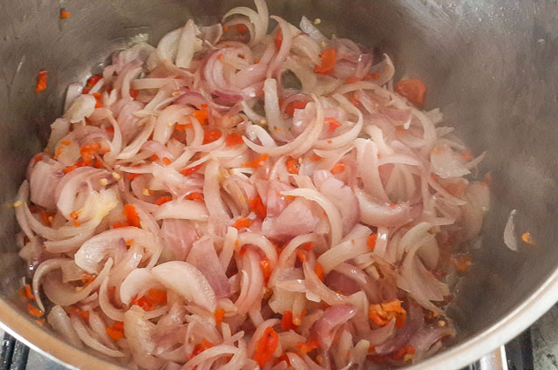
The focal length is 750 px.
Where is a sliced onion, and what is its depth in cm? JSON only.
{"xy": [108, 241], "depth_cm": 34.3}
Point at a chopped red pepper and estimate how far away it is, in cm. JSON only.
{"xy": [266, 346], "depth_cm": 31.8}
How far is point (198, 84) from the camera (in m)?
0.397
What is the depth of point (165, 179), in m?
0.360
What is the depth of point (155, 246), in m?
0.346
